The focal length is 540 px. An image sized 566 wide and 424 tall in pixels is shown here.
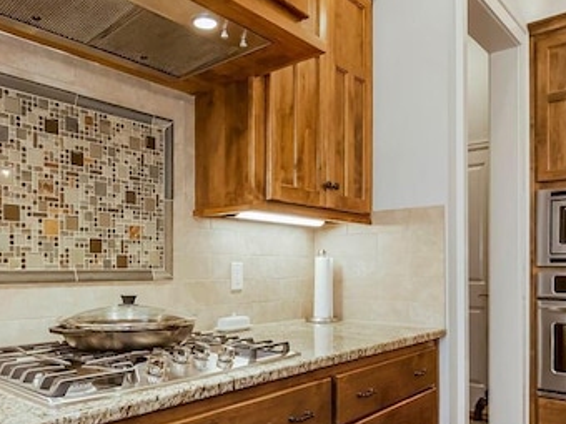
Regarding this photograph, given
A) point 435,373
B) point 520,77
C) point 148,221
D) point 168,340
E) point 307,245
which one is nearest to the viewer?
point 168,340

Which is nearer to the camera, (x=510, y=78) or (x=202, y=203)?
(x=202, y=203)

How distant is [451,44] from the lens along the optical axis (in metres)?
2.45

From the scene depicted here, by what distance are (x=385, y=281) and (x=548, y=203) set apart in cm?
151

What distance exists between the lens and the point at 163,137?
2007 mm

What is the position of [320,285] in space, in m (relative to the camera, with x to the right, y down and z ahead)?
(0.16, 0.34, 2.52)

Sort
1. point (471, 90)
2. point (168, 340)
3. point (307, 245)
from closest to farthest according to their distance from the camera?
point (168, 340), point (307, 245), point (471, 90)

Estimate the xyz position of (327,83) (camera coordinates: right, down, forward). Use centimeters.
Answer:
(17, -52, 231)

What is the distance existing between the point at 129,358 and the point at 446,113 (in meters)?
1.70

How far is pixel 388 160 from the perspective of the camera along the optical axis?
8.36 ft

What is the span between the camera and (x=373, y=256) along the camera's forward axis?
255 cm

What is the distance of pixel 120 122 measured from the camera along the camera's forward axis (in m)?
1.84

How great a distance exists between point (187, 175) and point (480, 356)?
2895 mm

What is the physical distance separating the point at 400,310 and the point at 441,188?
553 millimetres

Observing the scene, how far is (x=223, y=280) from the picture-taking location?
2217mm

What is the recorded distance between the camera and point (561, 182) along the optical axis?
3.47 meters

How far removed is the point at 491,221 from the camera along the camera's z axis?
3.42m

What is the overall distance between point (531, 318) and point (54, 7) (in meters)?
3.16

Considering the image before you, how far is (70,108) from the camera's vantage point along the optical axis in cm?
168

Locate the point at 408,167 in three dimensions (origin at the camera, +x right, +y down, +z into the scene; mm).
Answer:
(541, -192, 2489)

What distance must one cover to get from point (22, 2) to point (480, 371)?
3.78 m

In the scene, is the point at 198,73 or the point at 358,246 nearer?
the point at 198,73

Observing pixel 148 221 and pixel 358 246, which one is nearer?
pixel 148 221
